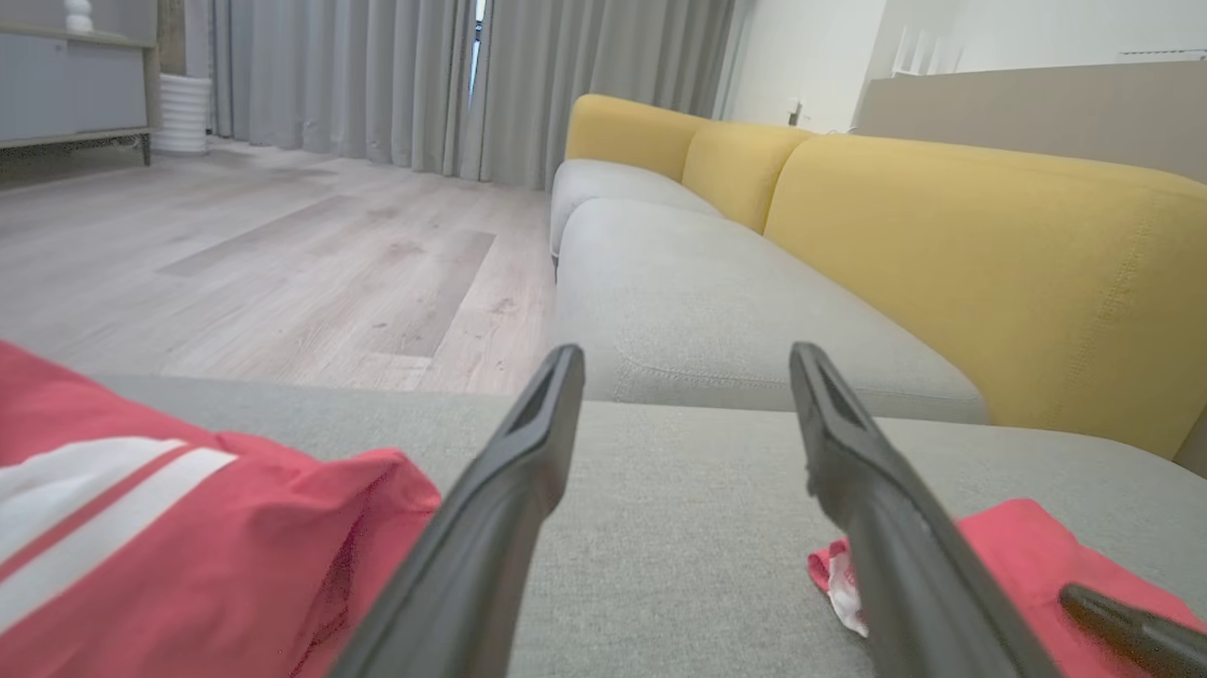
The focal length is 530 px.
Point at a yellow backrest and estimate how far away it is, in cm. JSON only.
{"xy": [1067, 269], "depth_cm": 69.6}
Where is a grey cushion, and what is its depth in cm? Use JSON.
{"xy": [689, 301], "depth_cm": 72.7}
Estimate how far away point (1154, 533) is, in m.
0.384
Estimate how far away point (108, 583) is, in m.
0.113
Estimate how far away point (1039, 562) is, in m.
0.251
